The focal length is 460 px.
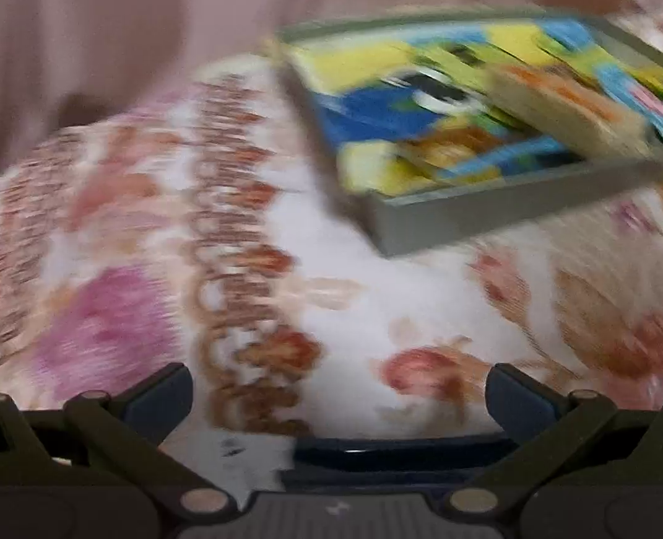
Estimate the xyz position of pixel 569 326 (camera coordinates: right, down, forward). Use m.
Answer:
(0.117, 0.029, 0.205)

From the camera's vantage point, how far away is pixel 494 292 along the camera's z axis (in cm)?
20.9

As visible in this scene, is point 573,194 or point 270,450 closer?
point 270,450

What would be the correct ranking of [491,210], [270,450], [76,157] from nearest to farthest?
[270,450] < [491,210] < [76,157]

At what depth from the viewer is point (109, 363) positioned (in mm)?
181

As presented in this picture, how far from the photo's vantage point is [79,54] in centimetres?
35.2

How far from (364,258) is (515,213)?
0.08 meters

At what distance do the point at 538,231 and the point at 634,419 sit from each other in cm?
16.2

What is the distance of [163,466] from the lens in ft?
0.23

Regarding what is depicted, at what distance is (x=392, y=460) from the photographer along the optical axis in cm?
16.8

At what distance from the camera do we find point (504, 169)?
8.22 inches

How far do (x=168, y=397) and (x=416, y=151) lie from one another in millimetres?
171

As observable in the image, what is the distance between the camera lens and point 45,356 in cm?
19.5

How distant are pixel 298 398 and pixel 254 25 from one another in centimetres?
44.6

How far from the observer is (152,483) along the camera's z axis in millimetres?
64

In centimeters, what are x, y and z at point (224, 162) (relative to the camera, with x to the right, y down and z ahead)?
(-6.6, -6.6, 27.3)

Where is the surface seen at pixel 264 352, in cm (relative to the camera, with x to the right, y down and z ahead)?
(-2.8, 3.4, 18.6)

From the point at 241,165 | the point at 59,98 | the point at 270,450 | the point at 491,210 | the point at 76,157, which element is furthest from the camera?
the point at 59,98

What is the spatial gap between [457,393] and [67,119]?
0.42 m

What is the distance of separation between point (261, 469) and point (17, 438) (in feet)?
0.38

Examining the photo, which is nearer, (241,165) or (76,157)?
(241,165)

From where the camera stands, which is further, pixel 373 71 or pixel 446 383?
pixel 373 71

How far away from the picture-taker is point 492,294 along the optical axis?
208 millimetres
